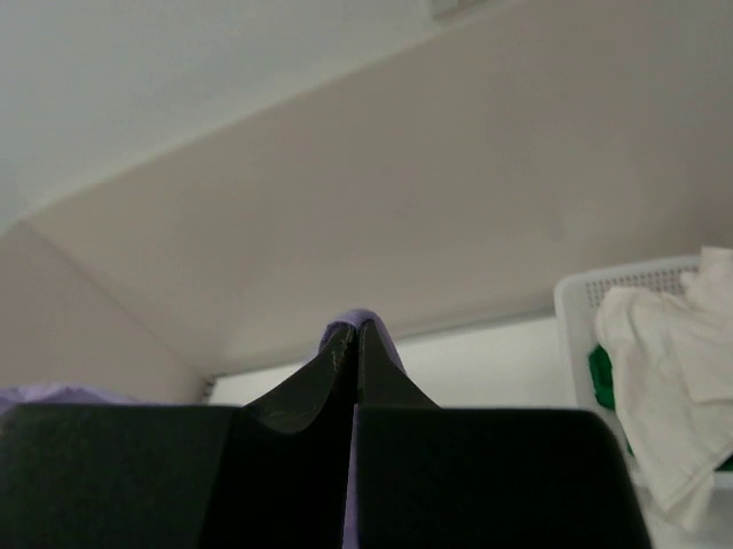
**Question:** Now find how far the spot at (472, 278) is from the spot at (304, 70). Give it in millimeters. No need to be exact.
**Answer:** 460 mm

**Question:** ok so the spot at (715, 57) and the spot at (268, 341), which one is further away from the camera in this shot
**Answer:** the spot at (268, 341)

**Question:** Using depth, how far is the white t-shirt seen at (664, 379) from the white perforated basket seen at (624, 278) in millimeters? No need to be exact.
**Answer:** 194 mm

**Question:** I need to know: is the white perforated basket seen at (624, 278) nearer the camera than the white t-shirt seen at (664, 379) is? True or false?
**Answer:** false

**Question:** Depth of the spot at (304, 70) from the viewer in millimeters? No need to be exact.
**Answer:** 645 mm

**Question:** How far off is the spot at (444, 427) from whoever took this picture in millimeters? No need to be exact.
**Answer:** 33 mm

